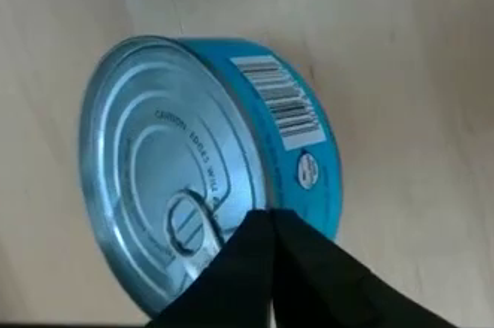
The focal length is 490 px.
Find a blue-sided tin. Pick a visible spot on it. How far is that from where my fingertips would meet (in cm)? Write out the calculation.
Where the fingertips would meet: at (262, 236), depth ≈ 11.0 cm
Blue-sided tin: at (208, 146), depth ≈ 11.6 cm
Ahead = object depth - fingertip depth = 11.6 - 11.0 = 0.6 cm
Right of the fingertips ≈ -1.2 cm
Down from the fingertips ≈ -2.0 cm
Straight-line distance = √(ahead² + right² + down²) = √(0.6² + (-1.2)² + (-2.0)²) = 2.4 cm
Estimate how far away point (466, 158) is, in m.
0.157
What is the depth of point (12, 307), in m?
0.221
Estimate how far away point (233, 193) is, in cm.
11.4
